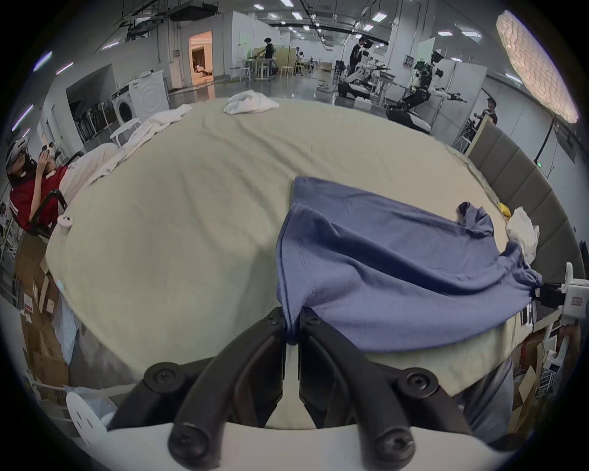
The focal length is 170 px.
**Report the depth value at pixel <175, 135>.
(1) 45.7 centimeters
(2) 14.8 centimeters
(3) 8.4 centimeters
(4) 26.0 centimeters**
1

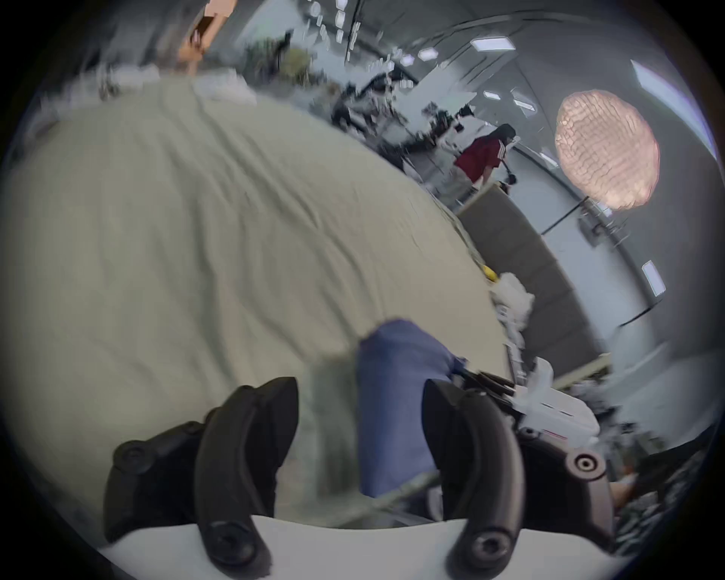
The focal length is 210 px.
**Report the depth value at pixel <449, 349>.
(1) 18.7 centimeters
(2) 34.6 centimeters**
2

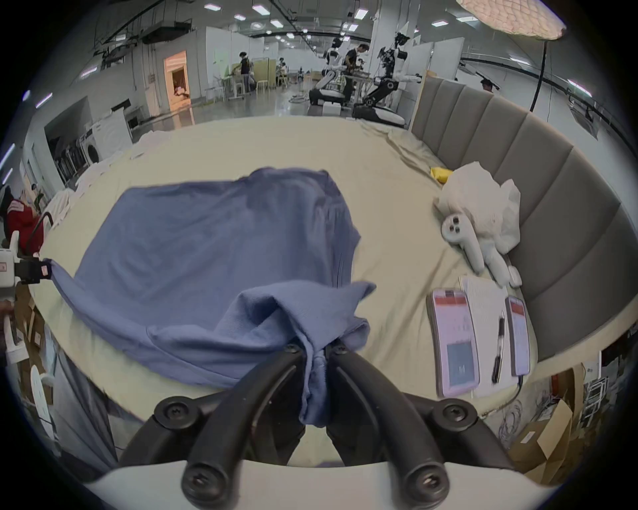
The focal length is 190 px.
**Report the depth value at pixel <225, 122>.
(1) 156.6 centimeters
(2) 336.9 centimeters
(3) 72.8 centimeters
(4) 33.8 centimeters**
3

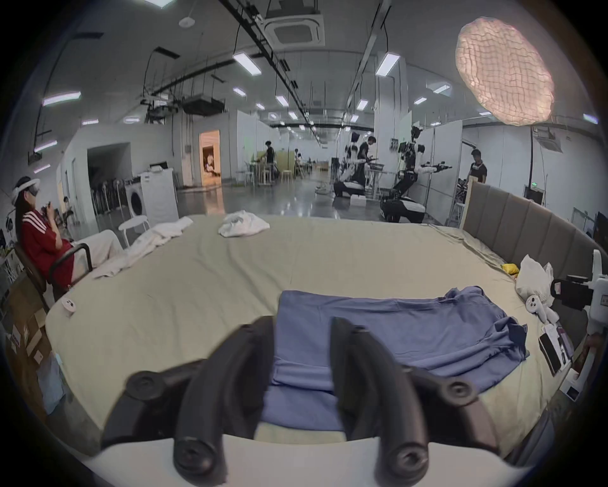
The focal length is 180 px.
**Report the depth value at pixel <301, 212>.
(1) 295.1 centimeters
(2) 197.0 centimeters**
1

